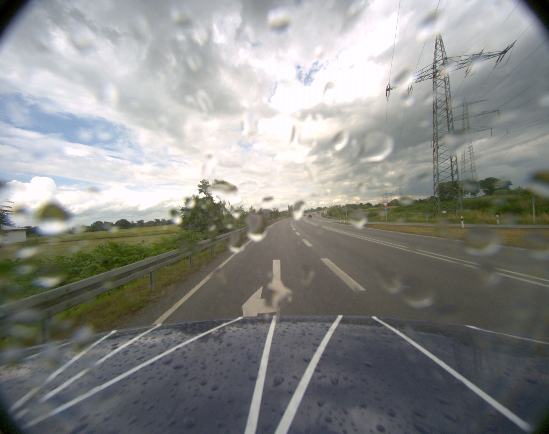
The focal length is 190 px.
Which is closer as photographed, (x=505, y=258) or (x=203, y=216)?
(x=505, y=258)

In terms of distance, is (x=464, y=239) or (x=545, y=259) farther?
(x=464, y=239)

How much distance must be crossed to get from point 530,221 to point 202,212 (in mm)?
35675

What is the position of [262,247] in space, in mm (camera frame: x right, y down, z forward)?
(-718, 1555, 10536)

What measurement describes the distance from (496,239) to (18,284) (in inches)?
812

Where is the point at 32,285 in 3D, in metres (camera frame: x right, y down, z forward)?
(-6.74, 1.83, 5.34)

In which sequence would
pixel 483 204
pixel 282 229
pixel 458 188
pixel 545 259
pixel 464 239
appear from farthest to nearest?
pixel 483 204 > pixel 458 188 > pixel 282 229 > pixel 464 239 > pixel 545 259

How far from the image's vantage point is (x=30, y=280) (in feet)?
18.1

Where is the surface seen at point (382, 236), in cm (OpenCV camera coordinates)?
(781, 127, 1413)

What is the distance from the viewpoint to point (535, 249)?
27.1ft

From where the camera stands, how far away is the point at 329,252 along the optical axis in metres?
8.77

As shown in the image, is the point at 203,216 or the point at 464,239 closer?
the point at 464,239

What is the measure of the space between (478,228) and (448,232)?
4277mm

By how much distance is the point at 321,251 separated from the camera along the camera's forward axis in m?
8.93

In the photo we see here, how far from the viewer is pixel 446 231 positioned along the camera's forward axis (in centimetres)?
1640

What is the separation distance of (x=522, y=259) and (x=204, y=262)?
36.5ft

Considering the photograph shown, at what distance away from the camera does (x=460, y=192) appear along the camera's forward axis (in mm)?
31070

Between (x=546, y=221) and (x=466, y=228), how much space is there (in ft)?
35.6

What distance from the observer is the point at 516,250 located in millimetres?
7900

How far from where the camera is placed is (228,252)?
9465mm

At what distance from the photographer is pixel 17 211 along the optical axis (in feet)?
161

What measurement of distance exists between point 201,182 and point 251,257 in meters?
66.8

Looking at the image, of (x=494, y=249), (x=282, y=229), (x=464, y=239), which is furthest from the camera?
(x=282, y=229)
